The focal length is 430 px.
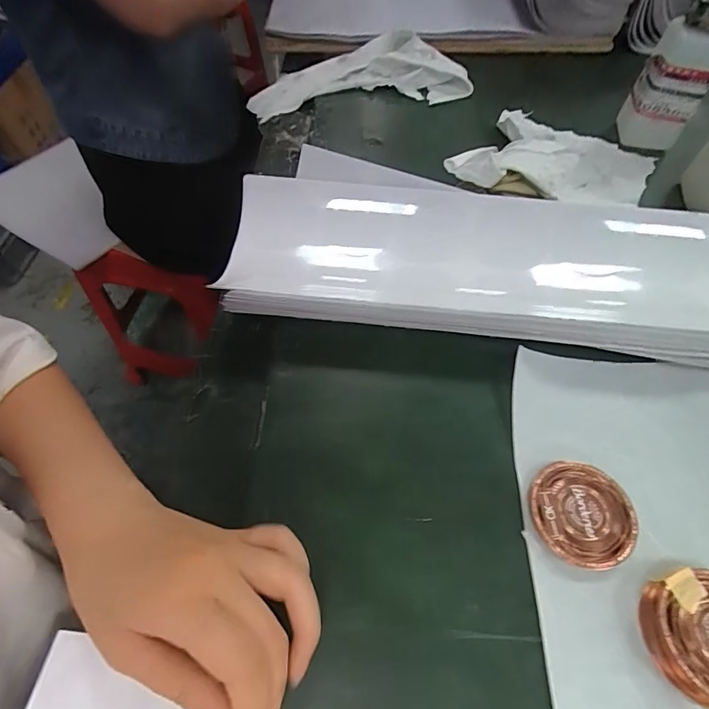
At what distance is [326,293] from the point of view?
0.306 meters

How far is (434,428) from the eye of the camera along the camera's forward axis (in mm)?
292

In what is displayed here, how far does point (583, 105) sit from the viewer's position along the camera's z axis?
506mm

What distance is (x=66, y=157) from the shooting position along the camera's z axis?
97.9 cm

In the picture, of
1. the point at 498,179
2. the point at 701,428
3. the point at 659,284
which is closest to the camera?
the point at 701,428

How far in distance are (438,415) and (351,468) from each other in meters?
0.069

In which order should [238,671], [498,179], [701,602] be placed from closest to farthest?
[238,671] < [701,602] < [498,179]

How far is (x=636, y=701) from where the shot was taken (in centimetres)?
22.1

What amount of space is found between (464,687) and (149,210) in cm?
77.8

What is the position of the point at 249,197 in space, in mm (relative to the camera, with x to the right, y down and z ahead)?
(-92, -137, 375)

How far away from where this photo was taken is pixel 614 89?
0.521m

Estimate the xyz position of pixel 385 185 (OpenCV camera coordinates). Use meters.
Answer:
(0.026, -0.141, 0.360)

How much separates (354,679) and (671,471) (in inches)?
9.17

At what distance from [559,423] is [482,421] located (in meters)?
0.054

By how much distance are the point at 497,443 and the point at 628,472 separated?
86 millimetres

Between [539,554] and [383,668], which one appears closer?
[383,668]

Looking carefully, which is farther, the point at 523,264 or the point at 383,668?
the point at 523,264

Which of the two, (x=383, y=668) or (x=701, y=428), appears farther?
(x=701, y=428)

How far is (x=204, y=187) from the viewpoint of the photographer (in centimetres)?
66.8

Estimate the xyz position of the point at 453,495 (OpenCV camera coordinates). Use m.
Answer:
(0.062, 0.089, 0.273)

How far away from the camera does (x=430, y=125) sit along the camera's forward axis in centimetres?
52.3

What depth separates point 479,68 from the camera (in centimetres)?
56.0

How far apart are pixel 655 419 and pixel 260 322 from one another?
297 millimetres
